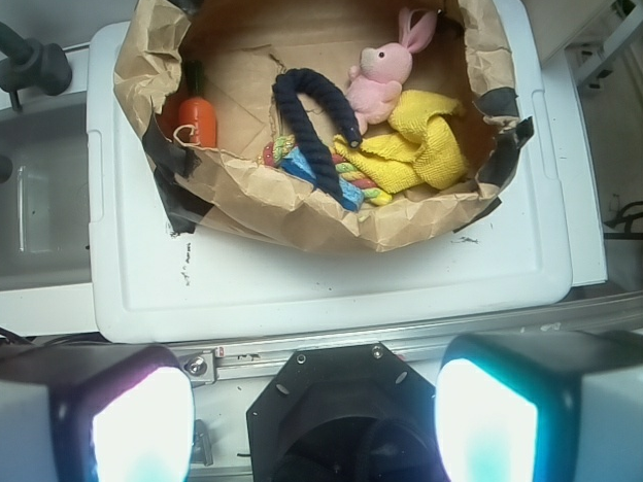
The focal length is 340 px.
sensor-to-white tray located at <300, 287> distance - 284 mm.
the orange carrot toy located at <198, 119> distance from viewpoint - 263 mm.
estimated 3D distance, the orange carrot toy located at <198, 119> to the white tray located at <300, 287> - 159 mm.
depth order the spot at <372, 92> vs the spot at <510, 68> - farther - The spot at <372, 92>.
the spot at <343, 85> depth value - 297 mm.
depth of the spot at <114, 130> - 288 mm.
